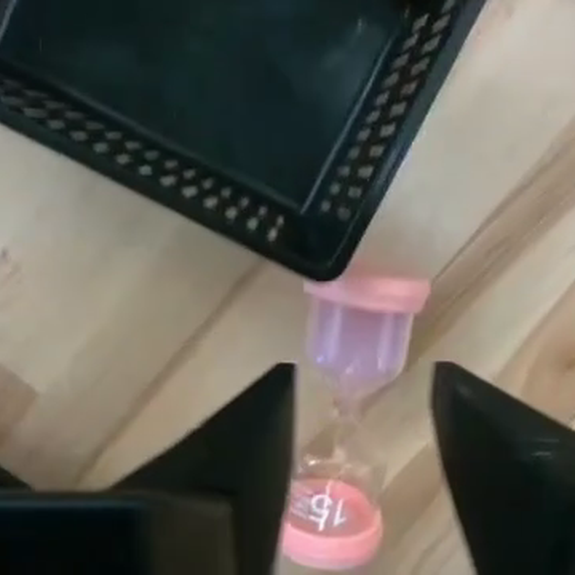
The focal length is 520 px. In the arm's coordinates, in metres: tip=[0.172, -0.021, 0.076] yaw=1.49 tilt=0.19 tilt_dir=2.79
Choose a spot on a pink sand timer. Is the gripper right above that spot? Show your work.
Pink sand timer: at (364, 310)
Going straight down, the gripper lands at: (343, 321)
Gap right in the image ~ 0.006 m
Gap up in the image ~ 0.004 m
Image right, in the arm's axes = (cos(yaw), sin(yaw)) = (cos(1.49), sin(1.49)) = (0.081, 0.997)
Image up, in the arm's axes = (-sin(yaw), cos(yaw)) = (-0.997, 0.081)
Move = gap right * image right + gap up * image up = 0.006 * (0.081, 0.997) + 0.004 * (-0.997, 0.081) = (-0.004, 0.006) m
New position = tip + move = (0.172, -0.021) + (-0.004, 0.006) = (0.168, -0.015) m
Length of the move = sqrt((-0.004)**2 + 0.006**2) = 0.007 m
Lined up (within 0.02 m)? 0.007 < 0.02, so yes
